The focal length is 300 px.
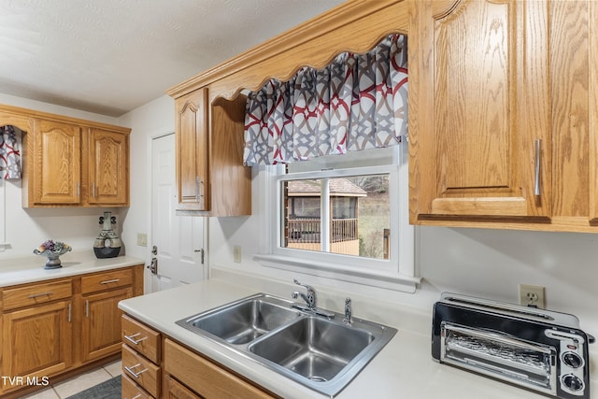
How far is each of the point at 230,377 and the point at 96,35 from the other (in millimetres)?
1893

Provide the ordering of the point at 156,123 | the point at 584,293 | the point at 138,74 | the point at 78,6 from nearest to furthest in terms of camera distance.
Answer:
the point at 584,293 < the point at 78,6 < the point at 138,74 < the point at 156,123

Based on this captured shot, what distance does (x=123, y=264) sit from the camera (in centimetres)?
271

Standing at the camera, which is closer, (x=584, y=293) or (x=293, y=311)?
(x=584, y=293)

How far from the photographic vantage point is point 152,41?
176 centimetres

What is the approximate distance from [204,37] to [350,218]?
4.38ft

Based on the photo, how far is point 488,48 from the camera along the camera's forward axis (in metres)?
0.85

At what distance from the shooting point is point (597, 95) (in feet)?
2.31

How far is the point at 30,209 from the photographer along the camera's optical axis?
8.95 ft

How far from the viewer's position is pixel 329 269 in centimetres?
160

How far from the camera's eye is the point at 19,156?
102 inches

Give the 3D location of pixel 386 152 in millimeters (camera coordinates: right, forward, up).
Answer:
(439, 1515, 235)

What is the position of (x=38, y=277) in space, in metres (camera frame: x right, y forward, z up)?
(-1.94, 2.24, -0.58)

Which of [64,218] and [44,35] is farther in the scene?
[64,218]

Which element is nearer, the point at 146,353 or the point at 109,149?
the point at 146,353

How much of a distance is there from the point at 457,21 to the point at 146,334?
1809 mm

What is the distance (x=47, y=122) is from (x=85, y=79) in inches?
24.6

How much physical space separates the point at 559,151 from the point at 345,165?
101 cm

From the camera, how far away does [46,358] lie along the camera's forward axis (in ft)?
7.57

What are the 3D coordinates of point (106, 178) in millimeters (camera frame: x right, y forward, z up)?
(-1868, 2934, 209)

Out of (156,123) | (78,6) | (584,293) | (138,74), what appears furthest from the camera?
(156,123)

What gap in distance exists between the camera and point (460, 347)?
1018 mm

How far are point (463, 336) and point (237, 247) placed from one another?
1453mm
